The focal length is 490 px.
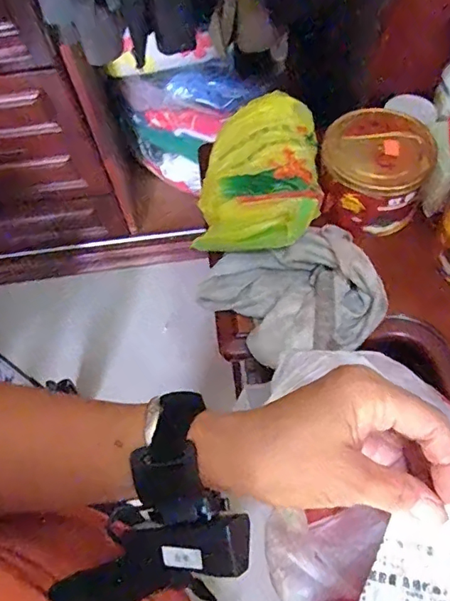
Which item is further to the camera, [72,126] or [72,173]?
[72,173]

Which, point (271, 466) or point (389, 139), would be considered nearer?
point (271, 466)

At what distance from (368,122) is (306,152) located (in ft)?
0.293

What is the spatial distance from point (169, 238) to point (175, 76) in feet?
1.579

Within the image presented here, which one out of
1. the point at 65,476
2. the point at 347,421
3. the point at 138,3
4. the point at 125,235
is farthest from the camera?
the point at 125,235

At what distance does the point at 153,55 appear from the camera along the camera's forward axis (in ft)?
3.597

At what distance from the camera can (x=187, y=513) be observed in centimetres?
28.2

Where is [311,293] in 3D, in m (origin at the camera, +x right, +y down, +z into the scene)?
(0.097, -0.008, 0.553)

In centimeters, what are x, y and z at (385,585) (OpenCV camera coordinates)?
(9.1, 16.0, 27.9)

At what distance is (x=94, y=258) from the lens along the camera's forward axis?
1.527 m

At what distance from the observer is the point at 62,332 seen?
162.6 centimetres

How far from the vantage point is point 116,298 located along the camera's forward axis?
159.5 centimetres

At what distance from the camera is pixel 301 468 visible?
252 mm

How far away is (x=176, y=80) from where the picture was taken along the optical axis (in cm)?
121.1

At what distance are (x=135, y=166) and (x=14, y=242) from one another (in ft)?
1.382

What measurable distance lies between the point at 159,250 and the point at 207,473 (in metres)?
1.315

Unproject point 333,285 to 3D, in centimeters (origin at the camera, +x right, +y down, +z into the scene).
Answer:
(12.9, -1.8, 58.1)

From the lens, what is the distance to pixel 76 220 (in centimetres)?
144.2

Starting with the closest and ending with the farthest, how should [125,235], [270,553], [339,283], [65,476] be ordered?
[65,476] → [270,553] → [339,283] → [125,235]

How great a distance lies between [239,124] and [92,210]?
874 mm

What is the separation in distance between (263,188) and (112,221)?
3.132 feet

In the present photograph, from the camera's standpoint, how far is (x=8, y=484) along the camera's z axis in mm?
286

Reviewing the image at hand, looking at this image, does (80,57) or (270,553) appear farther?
(80,57)
